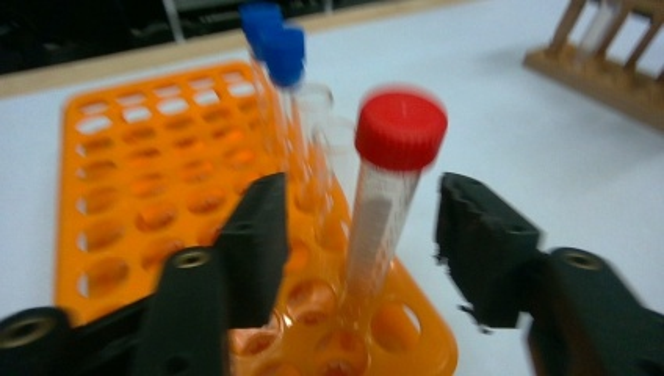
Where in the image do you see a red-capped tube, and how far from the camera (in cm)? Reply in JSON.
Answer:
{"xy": [392, 180], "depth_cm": 8.7}

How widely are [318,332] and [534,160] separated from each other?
0.223 m

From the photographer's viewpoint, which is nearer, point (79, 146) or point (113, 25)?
point (79, 146)

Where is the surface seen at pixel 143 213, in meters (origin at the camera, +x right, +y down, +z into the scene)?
(-0.087, 0.012, 0.156)

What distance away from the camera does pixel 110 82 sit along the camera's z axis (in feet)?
1.063

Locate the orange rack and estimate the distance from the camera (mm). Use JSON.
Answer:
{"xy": [132, 157], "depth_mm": 183}

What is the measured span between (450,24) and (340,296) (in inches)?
16.90

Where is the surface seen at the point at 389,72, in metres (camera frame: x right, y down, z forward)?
(0.058, -0.119, 0.348)

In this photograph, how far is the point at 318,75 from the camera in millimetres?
340

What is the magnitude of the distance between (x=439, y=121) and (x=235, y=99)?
17.4 cm

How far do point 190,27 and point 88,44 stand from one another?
527mm

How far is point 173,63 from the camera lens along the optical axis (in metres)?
0.387

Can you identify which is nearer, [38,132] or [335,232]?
[335,232]

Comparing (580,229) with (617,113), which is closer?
(580,229)

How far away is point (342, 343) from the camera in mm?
117

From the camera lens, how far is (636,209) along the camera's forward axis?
226 millimetres

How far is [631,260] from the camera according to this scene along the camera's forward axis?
198mm

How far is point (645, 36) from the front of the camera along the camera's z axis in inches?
12.20

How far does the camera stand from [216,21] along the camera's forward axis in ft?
6.297
